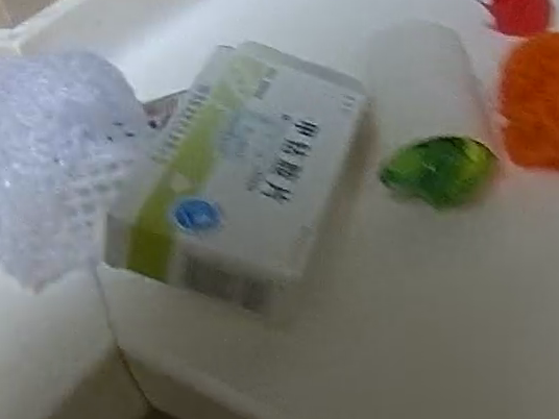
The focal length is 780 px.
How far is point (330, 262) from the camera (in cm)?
30.3
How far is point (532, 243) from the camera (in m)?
0.281
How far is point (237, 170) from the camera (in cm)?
29.0
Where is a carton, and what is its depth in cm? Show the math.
Position in the image: (246, 177)
Opposite edges: (162, 145), (329, 209)
Size in pixels = sqrt((329 - 162)^2 + (209 - 145)^2) = 179 px
True size ≈ 6.8 cm
Distance = focal length * true size / size in pixels = 780 * 6.8 / 179 = 29.6 cm
